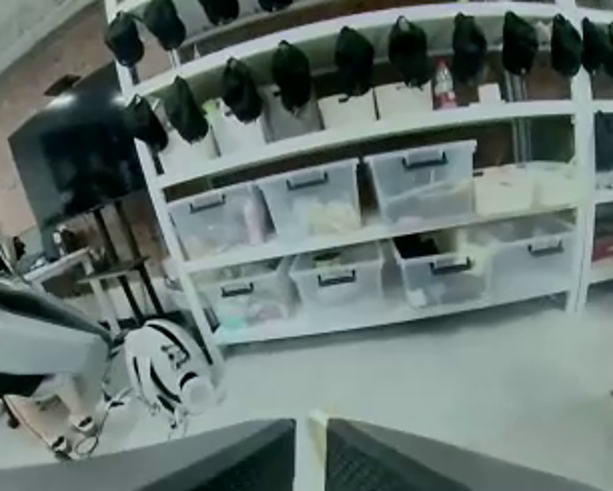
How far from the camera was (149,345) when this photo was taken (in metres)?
1.209

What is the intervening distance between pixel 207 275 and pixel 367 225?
84.4 cm

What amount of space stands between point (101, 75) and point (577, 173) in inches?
91.73

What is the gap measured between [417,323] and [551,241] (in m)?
0.770

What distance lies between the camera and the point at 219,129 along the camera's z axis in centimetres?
131.8

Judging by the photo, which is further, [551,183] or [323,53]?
[323,53]

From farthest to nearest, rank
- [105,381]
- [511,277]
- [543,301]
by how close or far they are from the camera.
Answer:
1. [105,381]
2. [543,301]
3. [511,277]

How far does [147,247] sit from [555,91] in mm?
2995

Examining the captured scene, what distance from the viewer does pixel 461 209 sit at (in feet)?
3.742

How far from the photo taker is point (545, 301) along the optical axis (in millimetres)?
1366

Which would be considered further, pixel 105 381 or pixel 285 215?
pixel 105 381

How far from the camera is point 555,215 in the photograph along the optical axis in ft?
4.097

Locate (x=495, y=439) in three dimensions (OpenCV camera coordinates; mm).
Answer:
(631, 636, 780)

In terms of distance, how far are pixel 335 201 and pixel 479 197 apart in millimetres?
583

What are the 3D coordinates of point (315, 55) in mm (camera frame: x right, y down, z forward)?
(37, -862, 1260)

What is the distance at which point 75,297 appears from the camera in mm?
2328

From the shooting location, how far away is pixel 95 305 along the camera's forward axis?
233.6 centimetres

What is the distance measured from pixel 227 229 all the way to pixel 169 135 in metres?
0.499

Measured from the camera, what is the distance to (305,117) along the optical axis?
1224 mm

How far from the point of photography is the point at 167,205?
133.9 cm

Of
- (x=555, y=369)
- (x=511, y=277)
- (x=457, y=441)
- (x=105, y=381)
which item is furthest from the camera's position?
(x=105, y=381)

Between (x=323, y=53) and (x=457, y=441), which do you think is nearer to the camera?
(x=457, y=441)

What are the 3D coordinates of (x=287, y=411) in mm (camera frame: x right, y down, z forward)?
(-83, 695, 1150)
